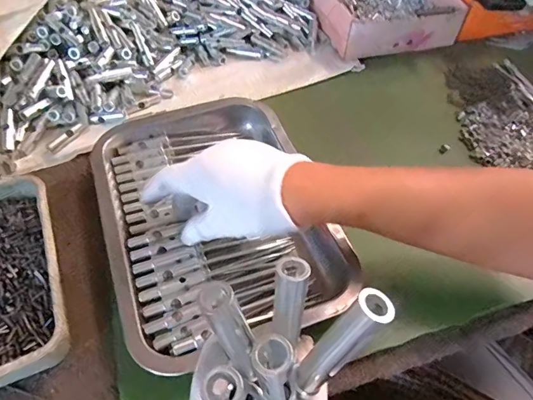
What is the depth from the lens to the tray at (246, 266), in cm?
37.7
